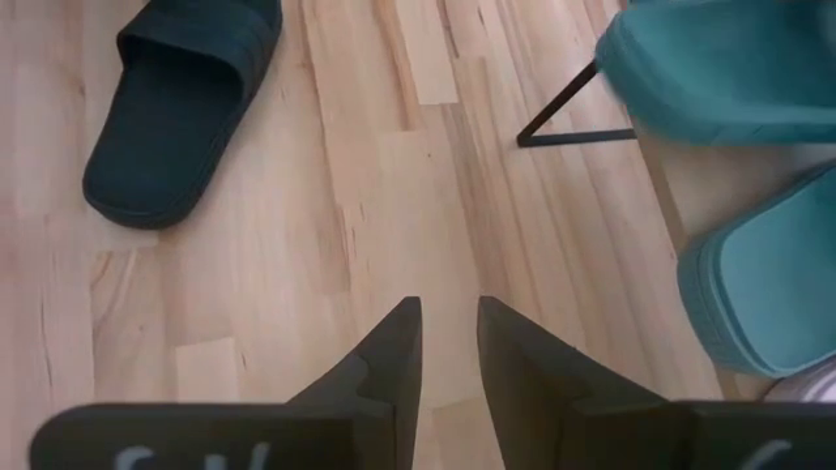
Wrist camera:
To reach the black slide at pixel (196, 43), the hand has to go left.
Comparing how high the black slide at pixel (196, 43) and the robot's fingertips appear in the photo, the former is higher.
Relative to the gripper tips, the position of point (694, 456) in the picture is lower.
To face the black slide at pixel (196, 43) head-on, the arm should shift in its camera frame up.
